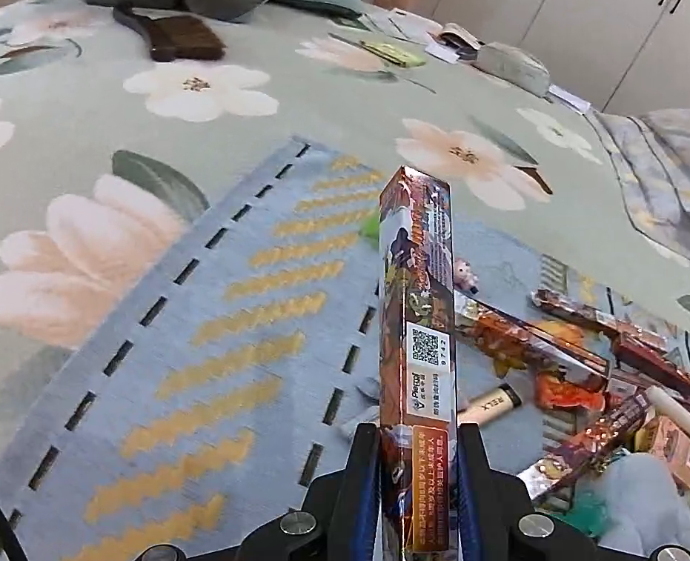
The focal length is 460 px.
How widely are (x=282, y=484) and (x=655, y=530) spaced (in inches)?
8.33

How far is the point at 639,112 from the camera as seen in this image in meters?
1.65

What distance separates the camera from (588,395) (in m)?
0.28

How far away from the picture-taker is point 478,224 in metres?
0.44

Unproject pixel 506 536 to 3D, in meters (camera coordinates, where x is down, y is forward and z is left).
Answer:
(0.048, 0.071, -0.029)

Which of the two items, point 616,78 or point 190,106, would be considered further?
point 616,78

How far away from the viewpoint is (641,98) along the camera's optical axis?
161.5 cm

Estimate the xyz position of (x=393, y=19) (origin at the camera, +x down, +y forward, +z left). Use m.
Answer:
(-0.710, 1.089, -0.104)

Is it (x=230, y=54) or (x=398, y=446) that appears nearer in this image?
(x=398, y=446)

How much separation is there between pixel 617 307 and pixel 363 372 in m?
0.30

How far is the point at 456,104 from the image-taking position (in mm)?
708

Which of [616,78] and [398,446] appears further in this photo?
[616,78]

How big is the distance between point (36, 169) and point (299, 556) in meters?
0.40

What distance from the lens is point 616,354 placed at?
1.164ft

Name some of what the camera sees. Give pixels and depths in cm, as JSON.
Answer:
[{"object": "blue mat", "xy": [183, 346], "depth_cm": 25.4}, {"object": "long printed box", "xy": [418, 346], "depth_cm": 11.2}]

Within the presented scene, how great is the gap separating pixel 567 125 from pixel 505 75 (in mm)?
202

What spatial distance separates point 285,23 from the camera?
2.599 feet

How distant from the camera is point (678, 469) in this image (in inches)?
10.10
